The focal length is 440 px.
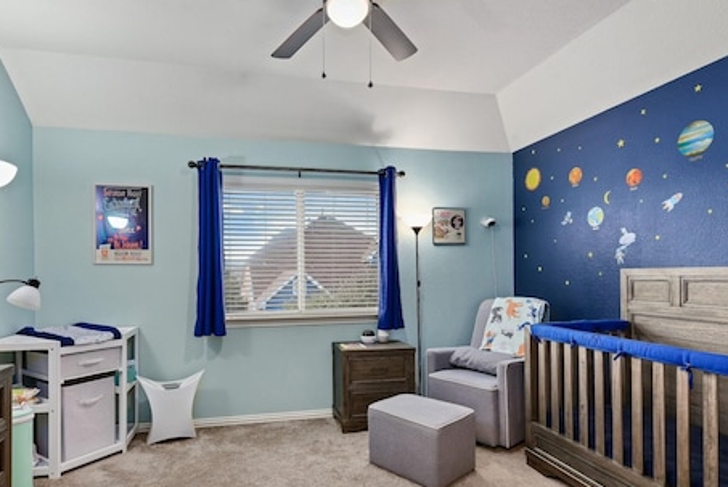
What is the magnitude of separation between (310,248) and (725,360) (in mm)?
2761

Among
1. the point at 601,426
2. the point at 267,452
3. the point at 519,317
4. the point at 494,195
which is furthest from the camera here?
the point at 494,195

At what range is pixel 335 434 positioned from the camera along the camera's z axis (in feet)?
10.7

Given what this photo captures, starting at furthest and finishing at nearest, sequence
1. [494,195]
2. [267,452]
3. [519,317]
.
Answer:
[494,195] > [519,317] > [267,452]

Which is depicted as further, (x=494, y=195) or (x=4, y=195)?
(x=494, y=195)

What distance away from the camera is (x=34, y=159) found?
125 inches

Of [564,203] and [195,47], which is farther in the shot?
[564,203]

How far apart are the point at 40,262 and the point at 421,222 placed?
3.00 m

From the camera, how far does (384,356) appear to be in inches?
135

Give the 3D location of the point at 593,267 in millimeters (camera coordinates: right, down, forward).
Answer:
(1672, 195, 3436)

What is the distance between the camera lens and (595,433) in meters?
2.37

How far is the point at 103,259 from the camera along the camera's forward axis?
325 centimetres

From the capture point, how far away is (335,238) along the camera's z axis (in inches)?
153

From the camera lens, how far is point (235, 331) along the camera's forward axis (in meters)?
3.52

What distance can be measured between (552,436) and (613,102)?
89.6 inches

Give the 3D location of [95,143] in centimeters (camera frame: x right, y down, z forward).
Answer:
(-207, -76, 332)

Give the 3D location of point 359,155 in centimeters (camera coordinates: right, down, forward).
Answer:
(-6, -76, 398)

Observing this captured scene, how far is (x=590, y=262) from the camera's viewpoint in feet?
11.4

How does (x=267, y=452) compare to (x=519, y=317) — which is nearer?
(x=267, y=452)

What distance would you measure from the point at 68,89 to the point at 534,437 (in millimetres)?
3909

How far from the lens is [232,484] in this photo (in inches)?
94.5

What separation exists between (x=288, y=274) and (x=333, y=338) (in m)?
0.68

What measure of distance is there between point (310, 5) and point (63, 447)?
2.97 m
